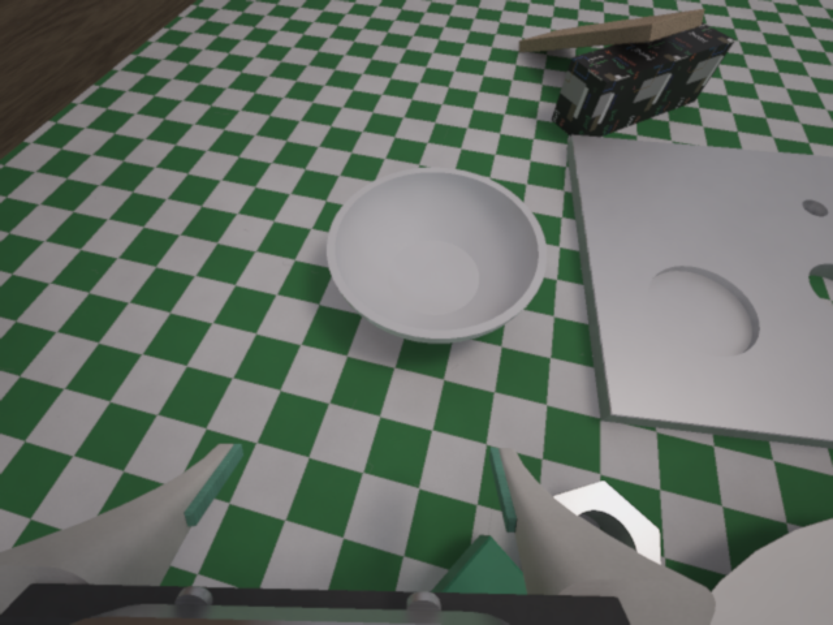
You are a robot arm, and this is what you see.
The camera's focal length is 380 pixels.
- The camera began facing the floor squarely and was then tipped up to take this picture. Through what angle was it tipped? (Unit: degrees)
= 30
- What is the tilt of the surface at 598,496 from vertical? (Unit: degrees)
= 90
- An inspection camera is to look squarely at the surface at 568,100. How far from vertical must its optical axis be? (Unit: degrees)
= 90
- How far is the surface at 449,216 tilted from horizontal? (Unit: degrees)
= 40
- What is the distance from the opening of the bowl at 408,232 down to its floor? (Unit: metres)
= 0.029
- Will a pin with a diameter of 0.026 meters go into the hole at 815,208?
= No
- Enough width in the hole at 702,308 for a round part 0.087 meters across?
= No
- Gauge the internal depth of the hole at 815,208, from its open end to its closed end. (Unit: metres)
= 0.006
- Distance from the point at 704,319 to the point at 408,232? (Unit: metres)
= 0.163
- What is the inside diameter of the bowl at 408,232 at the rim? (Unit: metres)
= 0.099
